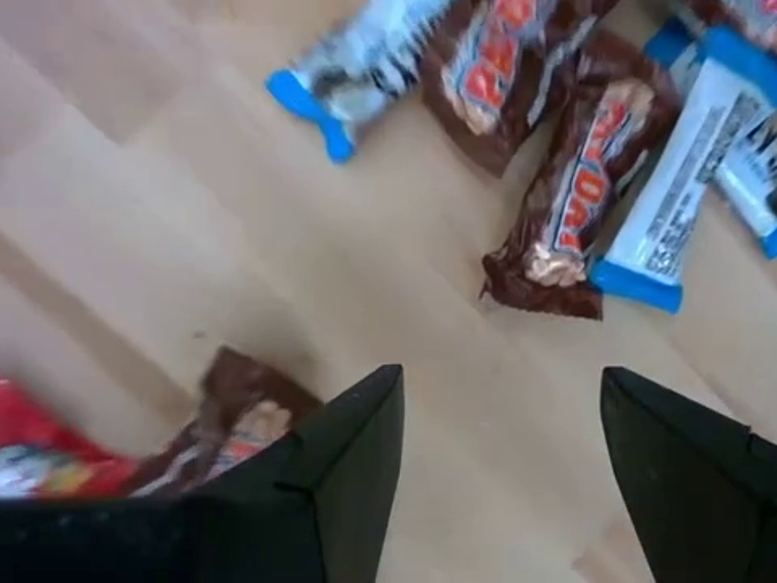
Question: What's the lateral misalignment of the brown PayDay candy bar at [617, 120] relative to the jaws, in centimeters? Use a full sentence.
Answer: The sideways correction needed to align the end effector with the brown PayDay candy bar at [617, 120] is 4.1 centimeters to the right.

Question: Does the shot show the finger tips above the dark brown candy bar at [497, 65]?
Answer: No.

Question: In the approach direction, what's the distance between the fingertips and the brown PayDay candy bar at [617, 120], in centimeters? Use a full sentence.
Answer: The fingertips would come level with the brown PayDay candy bar at [617, 120] after a forward move of 8.1 centimeters.

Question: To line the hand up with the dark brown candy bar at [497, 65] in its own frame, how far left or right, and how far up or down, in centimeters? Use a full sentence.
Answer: Move the gripper 0.1 centimeters to the right and 6.7 centimeters up.

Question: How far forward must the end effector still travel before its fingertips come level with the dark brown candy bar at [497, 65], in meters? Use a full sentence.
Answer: The forward distance from the fingertips along the approach axis to the dark brown candy bar at [497, 65] is 0.072 meters.

